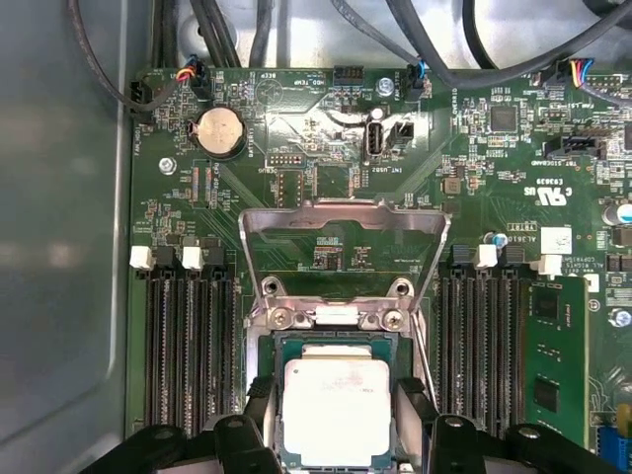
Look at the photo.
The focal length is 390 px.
The 3D distance between pixel <181, 214> and the cpu cover located at <341, 212> comes to 69 mm.
The 3D distance between pixel <259, 306> and the grey case wall located at <60, 246> comes to 76 mm.
The 3D distance between pixel <444, 271> and pixel <321, 109> comes to 88 mm.
